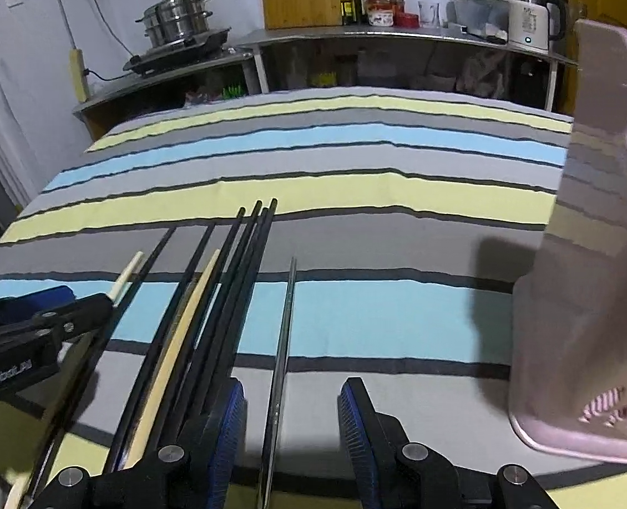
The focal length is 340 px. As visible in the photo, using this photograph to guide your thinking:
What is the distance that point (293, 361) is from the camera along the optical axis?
14.3 centimetres

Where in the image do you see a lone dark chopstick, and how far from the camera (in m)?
(286, 330), 0.155 m

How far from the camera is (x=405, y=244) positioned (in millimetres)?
188

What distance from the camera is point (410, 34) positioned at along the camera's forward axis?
2.852 feet

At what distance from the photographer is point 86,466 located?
0.355 feet

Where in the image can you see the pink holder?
[625,291]

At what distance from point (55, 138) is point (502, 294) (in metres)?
1.40

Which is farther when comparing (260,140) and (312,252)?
(260,140)

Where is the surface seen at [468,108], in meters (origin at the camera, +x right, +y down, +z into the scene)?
(0.192, -0.186, 0.364)

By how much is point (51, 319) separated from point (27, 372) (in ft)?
0.13

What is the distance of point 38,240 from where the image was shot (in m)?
0.26

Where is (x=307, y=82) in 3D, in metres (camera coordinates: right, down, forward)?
(-0.015, -0.716, 1.284)

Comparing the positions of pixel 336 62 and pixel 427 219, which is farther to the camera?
pixel 336 62

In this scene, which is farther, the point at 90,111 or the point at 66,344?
the point at 90,111

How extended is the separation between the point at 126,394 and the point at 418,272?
16.0cm

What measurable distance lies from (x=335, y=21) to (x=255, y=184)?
4.143ft

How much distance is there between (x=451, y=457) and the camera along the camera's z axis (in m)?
0.10

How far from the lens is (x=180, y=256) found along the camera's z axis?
8.08 inches

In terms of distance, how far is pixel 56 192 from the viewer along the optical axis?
334mm
